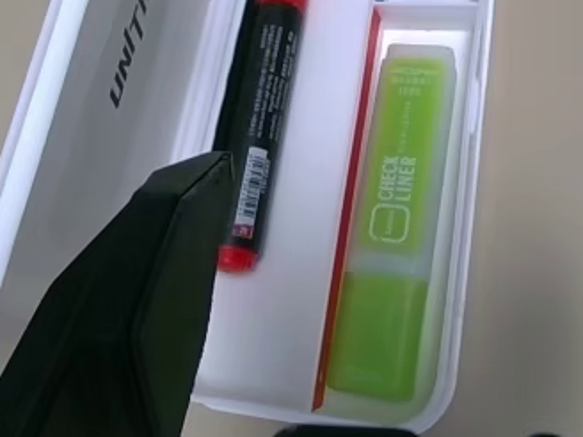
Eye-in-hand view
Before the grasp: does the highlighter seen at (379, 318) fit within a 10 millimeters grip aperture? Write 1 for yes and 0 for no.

0

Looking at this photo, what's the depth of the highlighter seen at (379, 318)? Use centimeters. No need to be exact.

roughly 20 centimeters

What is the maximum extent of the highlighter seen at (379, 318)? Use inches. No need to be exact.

roughly 4 inches

